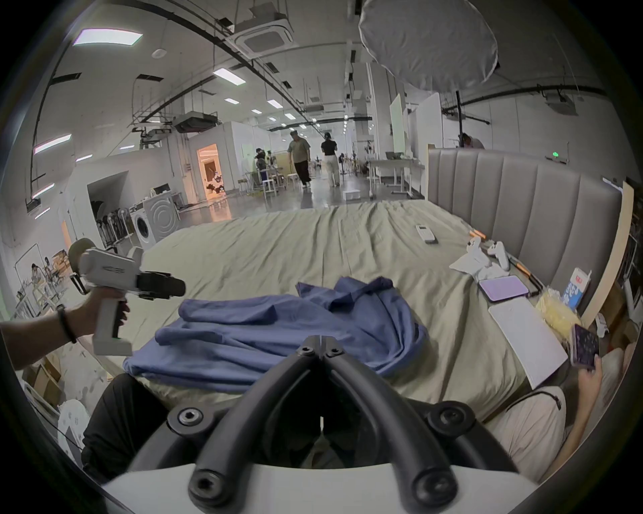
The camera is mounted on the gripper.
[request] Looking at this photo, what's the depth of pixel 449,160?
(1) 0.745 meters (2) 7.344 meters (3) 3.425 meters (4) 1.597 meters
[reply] (1) 0.745 meters
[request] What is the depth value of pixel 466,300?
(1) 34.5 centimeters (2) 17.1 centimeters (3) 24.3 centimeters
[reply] (1) 34.5 centimeters
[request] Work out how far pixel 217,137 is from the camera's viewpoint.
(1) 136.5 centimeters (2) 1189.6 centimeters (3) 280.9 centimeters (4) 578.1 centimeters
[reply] (4) 578.1 centimeters
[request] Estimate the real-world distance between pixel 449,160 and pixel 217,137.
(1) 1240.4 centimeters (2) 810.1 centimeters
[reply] (2) 810.1 centimeters
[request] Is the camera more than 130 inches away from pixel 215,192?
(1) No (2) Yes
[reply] (2) Yes
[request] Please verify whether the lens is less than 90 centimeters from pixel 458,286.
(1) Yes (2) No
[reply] (1) Yes
